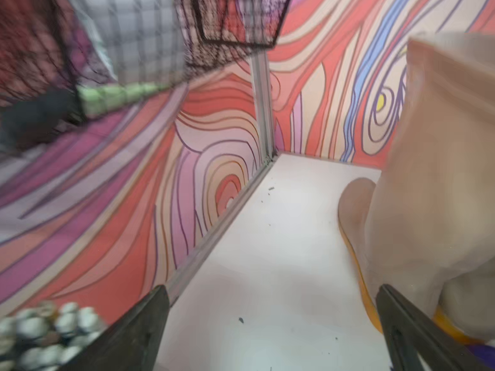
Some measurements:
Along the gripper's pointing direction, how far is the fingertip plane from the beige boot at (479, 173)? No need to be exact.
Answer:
Around 3 centimetres to go.
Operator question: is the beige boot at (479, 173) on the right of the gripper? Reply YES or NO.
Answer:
YES
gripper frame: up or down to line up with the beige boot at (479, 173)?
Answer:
Shift up.
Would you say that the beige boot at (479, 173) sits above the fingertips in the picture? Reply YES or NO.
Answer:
YES.
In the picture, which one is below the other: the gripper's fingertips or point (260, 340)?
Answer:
In the picture, point (260, 340) is below the gripper's fingertips.
